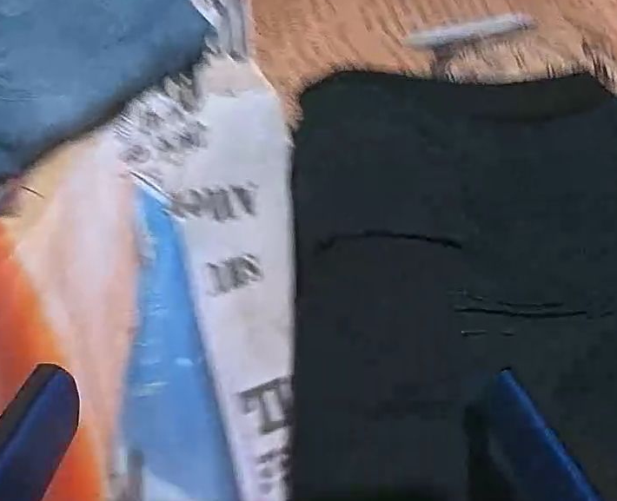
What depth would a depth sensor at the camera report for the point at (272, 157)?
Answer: 25.4 centimetres
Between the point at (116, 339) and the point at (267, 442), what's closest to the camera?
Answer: the point at (267, 442)
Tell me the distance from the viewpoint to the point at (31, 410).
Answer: 8.4 centimetres
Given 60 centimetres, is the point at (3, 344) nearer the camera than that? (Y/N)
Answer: Y
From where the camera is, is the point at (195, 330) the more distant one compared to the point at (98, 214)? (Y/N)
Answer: N
